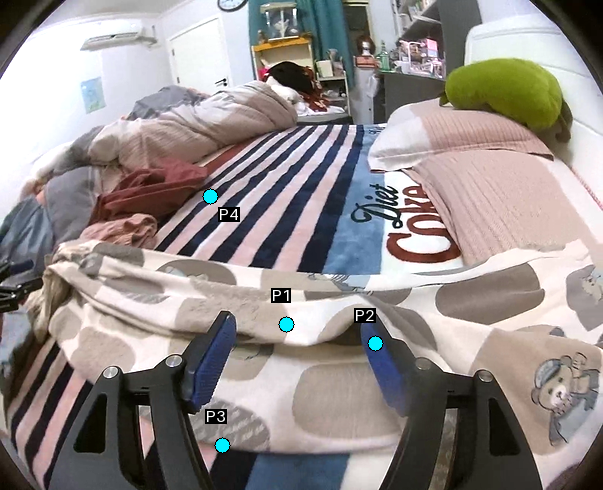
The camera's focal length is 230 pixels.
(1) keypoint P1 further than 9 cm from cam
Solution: yes
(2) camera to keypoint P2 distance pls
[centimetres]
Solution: Depth: 9.2 cm.
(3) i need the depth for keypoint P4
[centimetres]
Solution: The camera is 48.6 cm from keypoint P4.
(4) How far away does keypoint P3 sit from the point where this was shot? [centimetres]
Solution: 12.3 cm, roughly.
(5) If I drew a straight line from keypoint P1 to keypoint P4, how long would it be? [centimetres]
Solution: Best guess: 39.8 cm.
